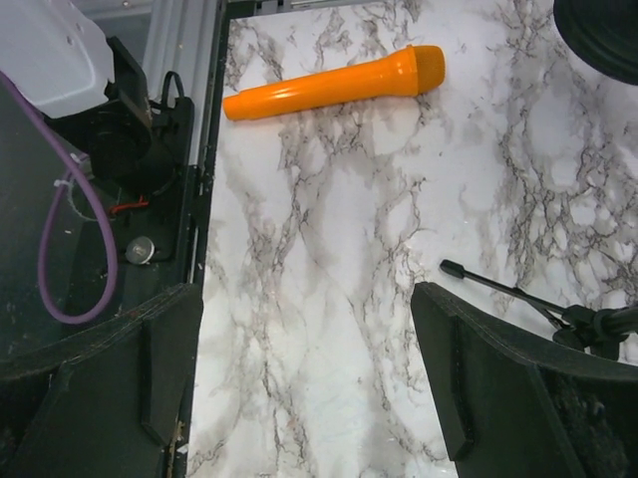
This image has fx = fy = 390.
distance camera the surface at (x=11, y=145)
Approx. 47.6 centimeters
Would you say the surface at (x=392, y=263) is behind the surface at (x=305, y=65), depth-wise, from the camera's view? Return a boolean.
False
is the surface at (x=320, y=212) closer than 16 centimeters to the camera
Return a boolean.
False
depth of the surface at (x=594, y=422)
Approx. 5.4 centimeters
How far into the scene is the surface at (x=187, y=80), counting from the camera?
Approx. 47.5 centimeters
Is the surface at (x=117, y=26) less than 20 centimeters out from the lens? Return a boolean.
False
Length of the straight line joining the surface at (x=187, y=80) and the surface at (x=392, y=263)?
Approx. 33.4 centimeters
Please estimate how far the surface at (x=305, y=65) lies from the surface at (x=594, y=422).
Approx. 46.8 centimeters
